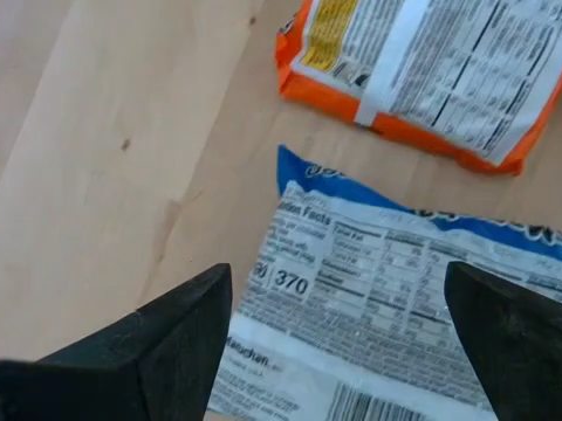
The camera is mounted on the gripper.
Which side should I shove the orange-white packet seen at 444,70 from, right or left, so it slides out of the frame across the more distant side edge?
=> right
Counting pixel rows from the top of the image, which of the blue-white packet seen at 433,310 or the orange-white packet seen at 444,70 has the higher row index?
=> the blue-white packet
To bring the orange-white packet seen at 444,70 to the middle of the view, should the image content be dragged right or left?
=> left
